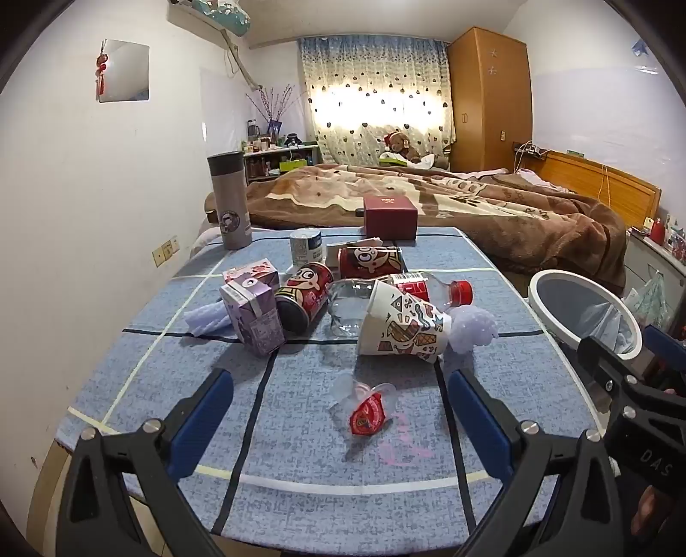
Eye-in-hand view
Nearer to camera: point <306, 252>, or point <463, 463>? Should be point <463, 463>.
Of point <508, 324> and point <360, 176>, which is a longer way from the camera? Point <360, 176>, I'd say.
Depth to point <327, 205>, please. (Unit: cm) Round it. 91 cm, roughly.
